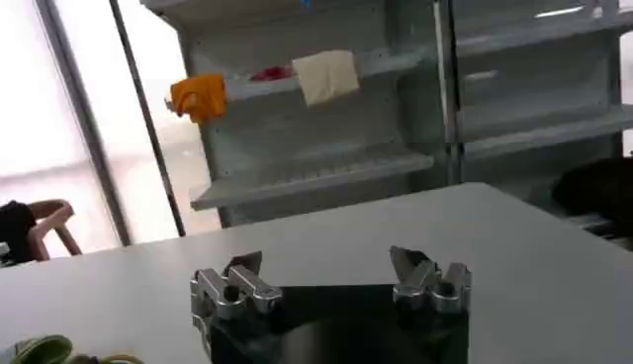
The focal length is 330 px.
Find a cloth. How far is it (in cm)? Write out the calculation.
Position in the image: (323, 69)
Edge pixels: (299, 83), (354, 69)
Span in the image = √((354 − 299)² + (83 − 69)²) = 57 px
Real span ≈ 19.3 cm
Depth = focal length × real span ÷ span in the image = 330 × 19.3 ÷ 57 = 111.7 cm
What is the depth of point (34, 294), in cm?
52.9
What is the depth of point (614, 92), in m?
1.502
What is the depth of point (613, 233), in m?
1.203
